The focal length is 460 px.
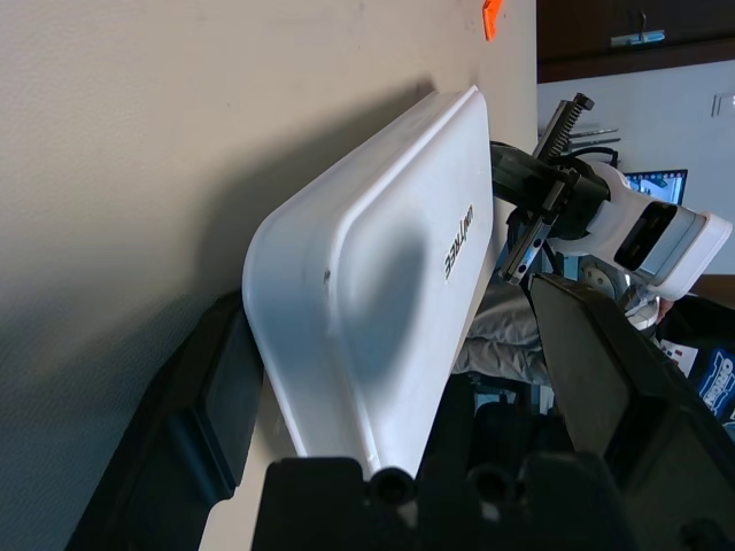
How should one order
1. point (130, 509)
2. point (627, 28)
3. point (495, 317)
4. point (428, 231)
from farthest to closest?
1. point (627, 28)
2. point (495, 317)
3. point (428, 231)
4. point (130, 509)

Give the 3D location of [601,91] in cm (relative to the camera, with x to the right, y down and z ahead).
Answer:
(125.6, -104.3, 246.3)

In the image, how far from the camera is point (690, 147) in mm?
2447

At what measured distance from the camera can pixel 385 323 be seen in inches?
4.83

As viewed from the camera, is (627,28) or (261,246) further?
(627,28)

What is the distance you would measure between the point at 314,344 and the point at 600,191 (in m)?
0.282

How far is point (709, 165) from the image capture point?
2.459 m

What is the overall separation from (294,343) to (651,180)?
2894 millimetres

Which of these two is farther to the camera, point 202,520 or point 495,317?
point 495,317

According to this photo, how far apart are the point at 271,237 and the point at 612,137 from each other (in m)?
2.923

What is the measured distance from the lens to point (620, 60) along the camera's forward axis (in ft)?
7.582

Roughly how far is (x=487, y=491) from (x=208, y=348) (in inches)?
2.36

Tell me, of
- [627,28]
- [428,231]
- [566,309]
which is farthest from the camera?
[627,28]

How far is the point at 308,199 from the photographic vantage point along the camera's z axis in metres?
0.121

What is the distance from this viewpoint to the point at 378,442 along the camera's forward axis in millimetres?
120

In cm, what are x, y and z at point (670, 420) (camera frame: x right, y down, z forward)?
(4.8, 2.2, 7.3)

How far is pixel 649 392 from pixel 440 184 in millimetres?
109

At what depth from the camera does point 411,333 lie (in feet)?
0.471

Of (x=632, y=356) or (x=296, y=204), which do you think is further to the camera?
(x=296, y=204)

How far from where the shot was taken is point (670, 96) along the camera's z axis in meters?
2.370

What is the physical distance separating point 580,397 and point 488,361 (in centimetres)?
121.1

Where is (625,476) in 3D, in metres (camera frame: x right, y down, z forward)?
(0.045, 0.035, 0.081)

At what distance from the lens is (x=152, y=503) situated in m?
0.069
